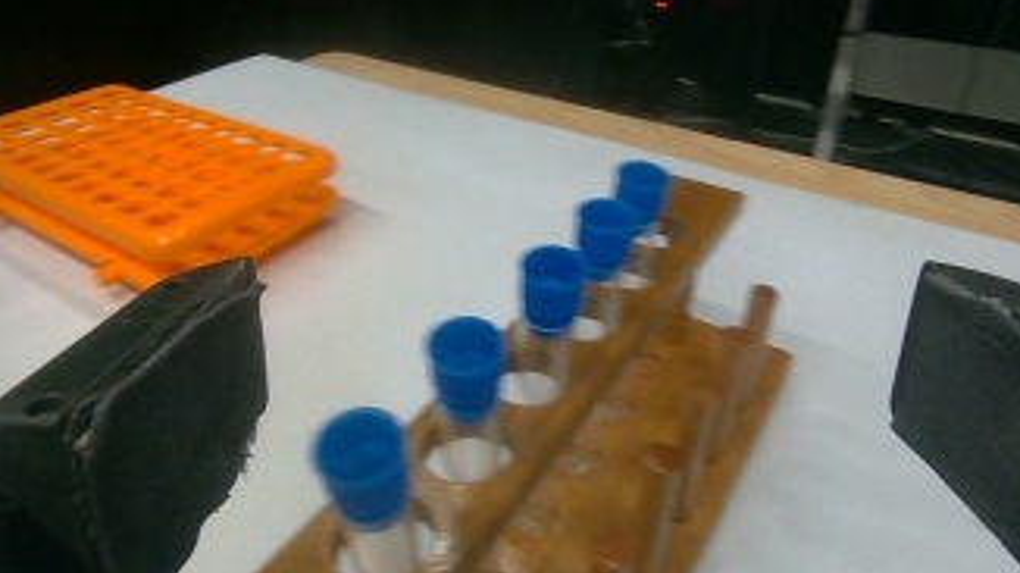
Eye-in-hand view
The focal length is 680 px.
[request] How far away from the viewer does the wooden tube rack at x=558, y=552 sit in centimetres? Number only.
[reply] 22
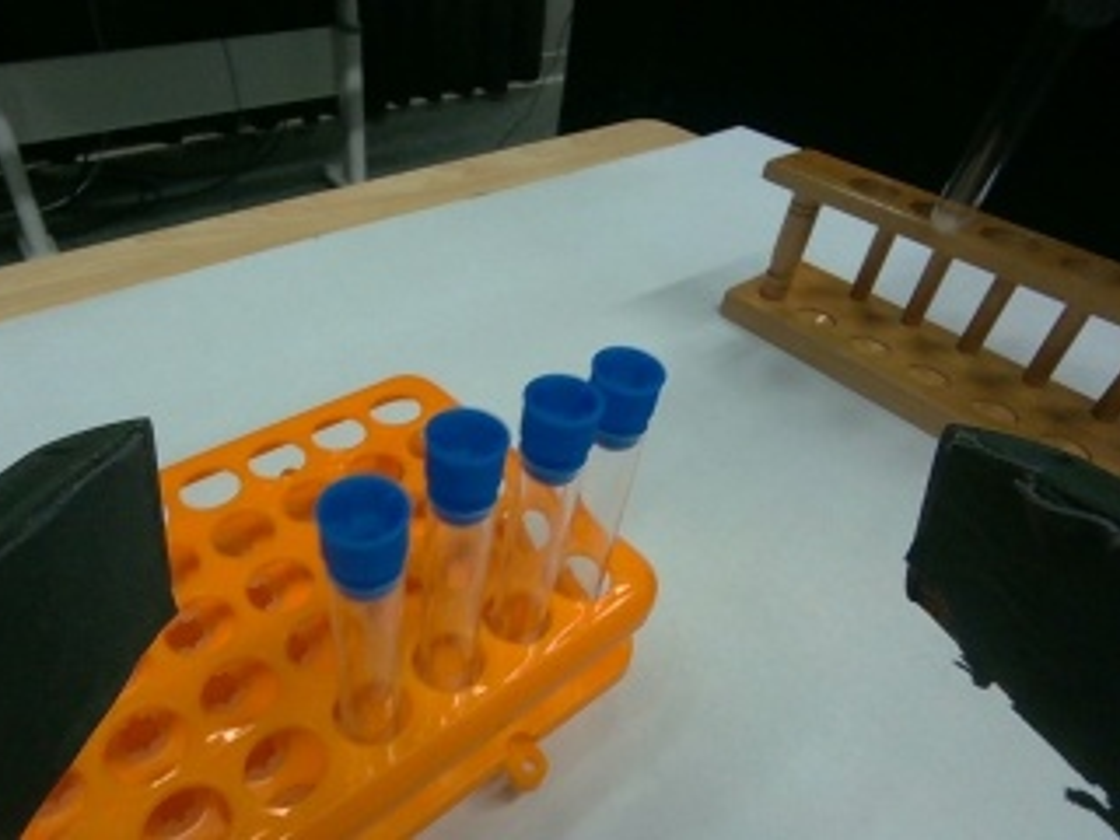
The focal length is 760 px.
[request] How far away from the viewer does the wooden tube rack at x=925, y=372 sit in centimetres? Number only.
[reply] 35
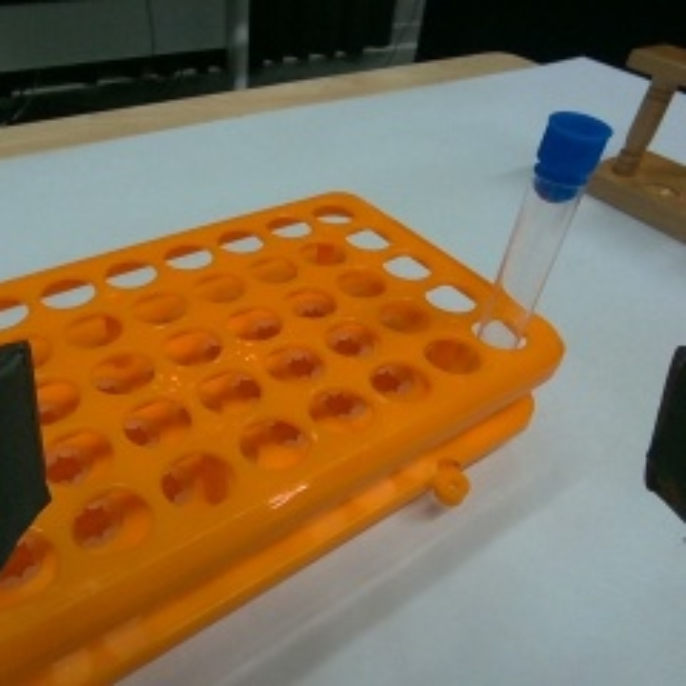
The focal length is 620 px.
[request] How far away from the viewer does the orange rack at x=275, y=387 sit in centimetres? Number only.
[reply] 18
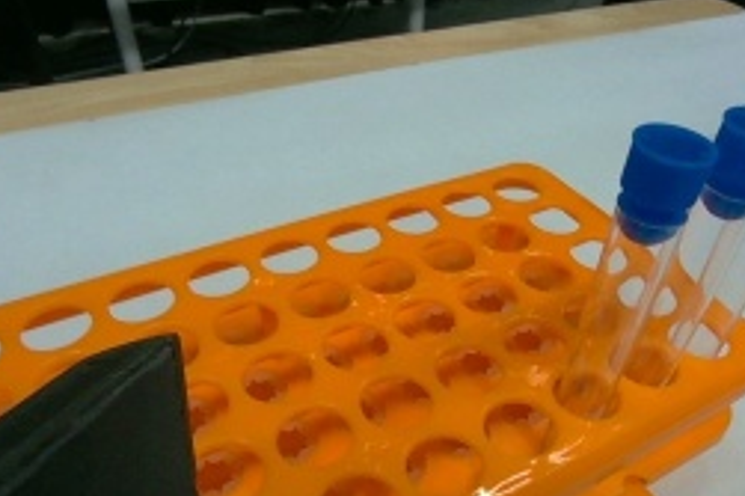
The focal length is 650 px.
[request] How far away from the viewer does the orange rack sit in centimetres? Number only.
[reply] 15
